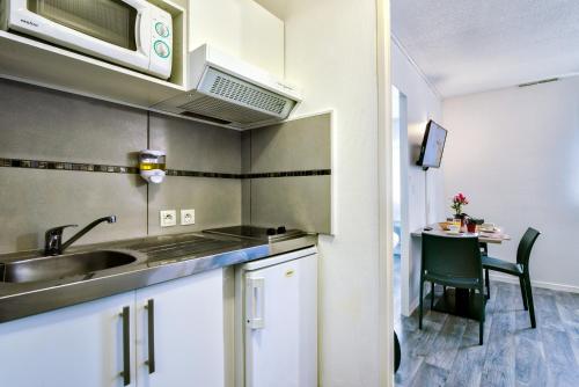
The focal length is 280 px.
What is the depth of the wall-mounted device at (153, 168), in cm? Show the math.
Opposite edges: (151, 150), (151, 183)
Actual size ≈ 16.8 cm
Apparent size = 183 - 150 = 33 px
Distance from the camera = focal length × actual size / apparent size = 280 × 16.8 / 33 = 142.5 cm
